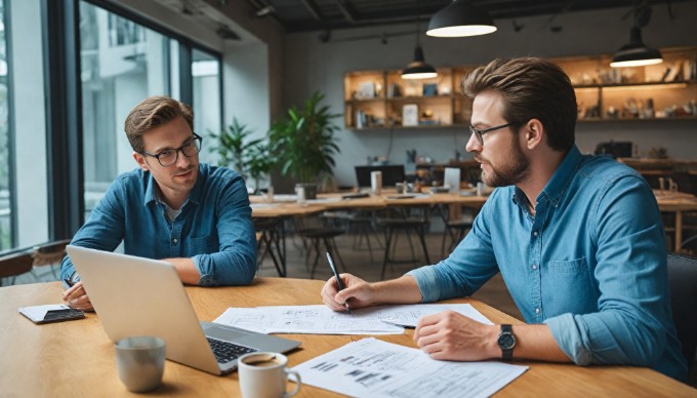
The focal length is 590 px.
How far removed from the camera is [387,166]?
6.44 metres

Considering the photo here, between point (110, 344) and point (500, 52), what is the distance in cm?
866

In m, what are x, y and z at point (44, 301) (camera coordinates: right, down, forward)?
(-0.90, 0.30, 1.75)

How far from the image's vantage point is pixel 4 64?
4363 mm

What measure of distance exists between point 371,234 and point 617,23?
4.80 metres

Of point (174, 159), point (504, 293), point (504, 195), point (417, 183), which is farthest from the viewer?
point (417, 183)

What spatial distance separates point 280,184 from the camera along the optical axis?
990 centimetres

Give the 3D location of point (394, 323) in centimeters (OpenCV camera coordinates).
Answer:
(11, 30, 141)

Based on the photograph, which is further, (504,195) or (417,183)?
(417,183)

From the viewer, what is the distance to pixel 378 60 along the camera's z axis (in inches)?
380

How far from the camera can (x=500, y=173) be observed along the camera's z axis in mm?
1506

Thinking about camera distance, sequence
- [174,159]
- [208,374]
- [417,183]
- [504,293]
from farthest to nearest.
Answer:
[417,183] → [504,293] → [174,159] → [208,374]

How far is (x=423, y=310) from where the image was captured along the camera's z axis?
155 centimetres

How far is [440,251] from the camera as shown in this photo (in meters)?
7.39

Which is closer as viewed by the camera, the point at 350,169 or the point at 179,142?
the point at 179,142

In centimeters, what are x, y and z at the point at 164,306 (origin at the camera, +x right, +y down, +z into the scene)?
(-33, 19, 106)

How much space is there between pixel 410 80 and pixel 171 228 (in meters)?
7.90

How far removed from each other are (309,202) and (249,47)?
487cm

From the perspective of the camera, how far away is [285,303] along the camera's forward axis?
1.66 m

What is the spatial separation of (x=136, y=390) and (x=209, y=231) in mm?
1099

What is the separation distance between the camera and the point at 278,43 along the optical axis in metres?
9.84

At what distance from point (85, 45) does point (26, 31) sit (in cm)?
78
